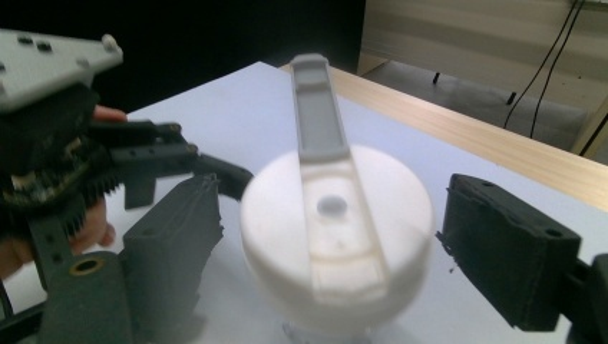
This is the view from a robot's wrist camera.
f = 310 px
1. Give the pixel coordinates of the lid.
column 337, row 242
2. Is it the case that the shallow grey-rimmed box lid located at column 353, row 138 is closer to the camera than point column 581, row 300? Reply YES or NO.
not in frame
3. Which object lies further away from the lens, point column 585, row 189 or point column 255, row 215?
point column 585, row 189
